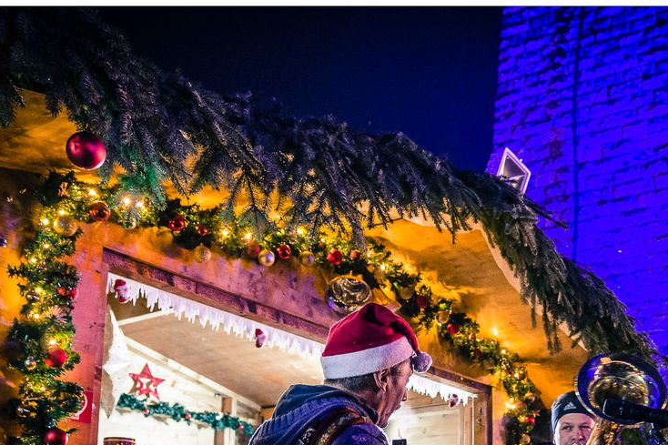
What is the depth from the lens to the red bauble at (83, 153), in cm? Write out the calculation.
Edge pixels: (65, 150), (106, 150)
True span across the line of sight ≈ 17.0 cm
Apparent span = 106 − 65 = 41 px
Focal length ≈ 940 px
Distance from the camera = focal length × true span / apparent span = 940 × 17.0 / 41 = 389.8 cm
